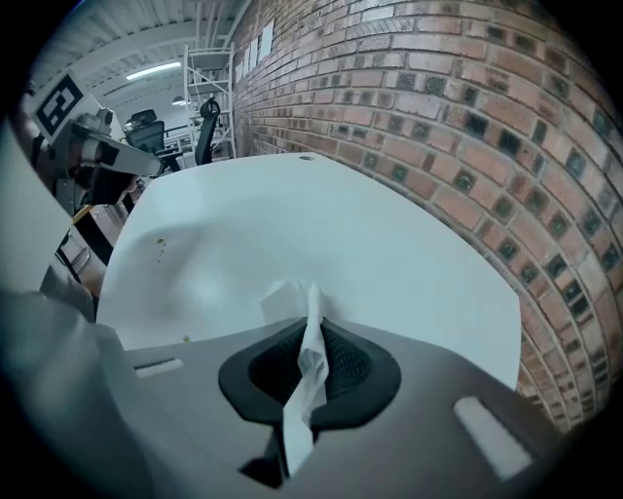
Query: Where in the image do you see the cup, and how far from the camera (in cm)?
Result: I don't see any cup in this image.
Query: Pixel x=235, y=169 is how far from the camera? Reply in plain English.
Result: The camera is separated from pixel x=235, y=169 by 34.1 centimetres.
Query: camera to the white table seen at x=293, y=209 distance pls
Reply in plain English.
Result: Relative to the camera, the white table seen at x=293, y=209 sits at a depth of 22.6 centimetres.
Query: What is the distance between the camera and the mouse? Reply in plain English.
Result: This image doesn't seem to have a mouse in it.
Query: Depth of pixel x=231, y=137 from the viewer? Reply in plain English.
Result: The distance between the lens and pixel x=231, y=137 is 167.4 centimetres.
